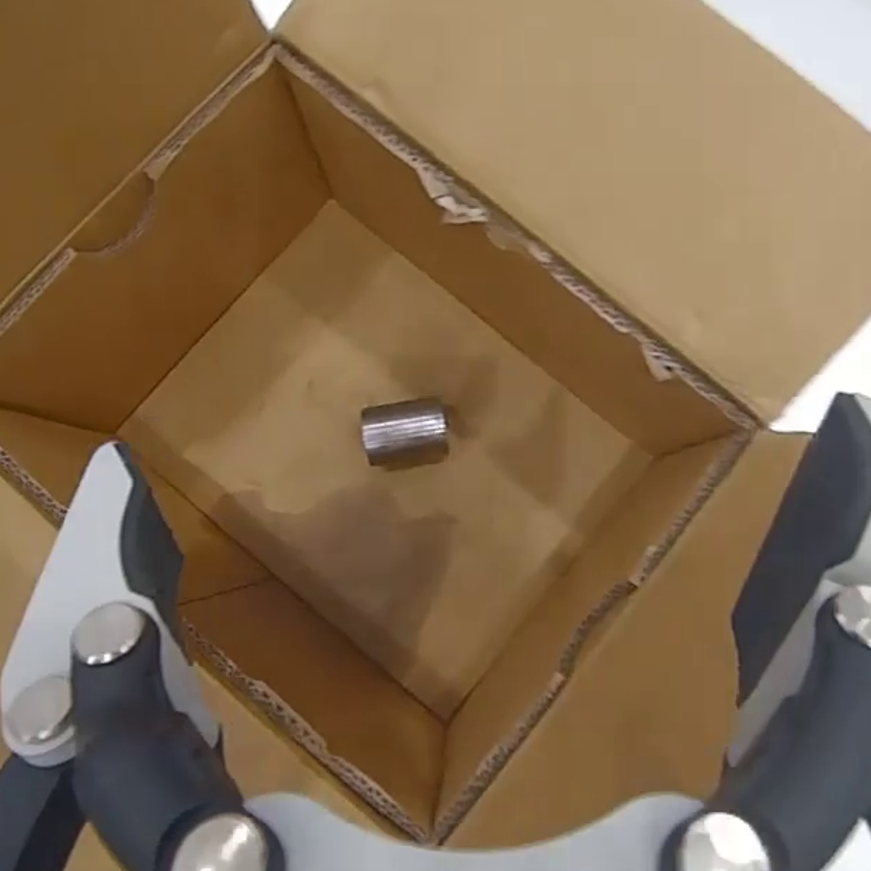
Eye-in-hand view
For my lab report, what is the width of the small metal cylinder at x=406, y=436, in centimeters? 5.6
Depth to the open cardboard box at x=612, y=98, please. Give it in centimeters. 29.4
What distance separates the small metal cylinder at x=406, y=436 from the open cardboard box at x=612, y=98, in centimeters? 23.1
